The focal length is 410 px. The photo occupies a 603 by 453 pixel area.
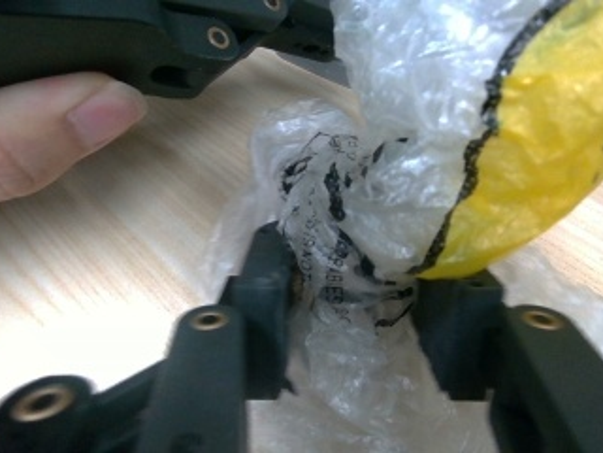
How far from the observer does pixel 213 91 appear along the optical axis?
6.04 inches

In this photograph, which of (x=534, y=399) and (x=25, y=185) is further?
(x=25, y=185)

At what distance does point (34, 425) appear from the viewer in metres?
0.05

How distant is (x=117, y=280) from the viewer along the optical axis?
0.381 ft

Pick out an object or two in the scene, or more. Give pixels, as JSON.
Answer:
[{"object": "crumpled clear plastic wrapper", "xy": [358, 189]}]

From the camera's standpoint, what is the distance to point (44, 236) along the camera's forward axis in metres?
0.12

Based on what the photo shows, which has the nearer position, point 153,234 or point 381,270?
point 381,270

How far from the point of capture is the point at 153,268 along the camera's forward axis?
0.12m

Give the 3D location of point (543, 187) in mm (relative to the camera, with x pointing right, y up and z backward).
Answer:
(33, 5, -55)

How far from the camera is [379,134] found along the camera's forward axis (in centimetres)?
6.3

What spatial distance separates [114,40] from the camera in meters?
0.08

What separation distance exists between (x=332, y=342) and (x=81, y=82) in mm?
73

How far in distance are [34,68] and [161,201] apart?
55 millimetres

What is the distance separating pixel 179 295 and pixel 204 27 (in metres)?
0.07

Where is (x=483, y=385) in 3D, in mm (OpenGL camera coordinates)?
(31, -27, -69)

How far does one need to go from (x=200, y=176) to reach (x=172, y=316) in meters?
0.05

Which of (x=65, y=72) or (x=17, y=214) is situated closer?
(x=65, y=72)

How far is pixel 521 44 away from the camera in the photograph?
4.8 centimetres
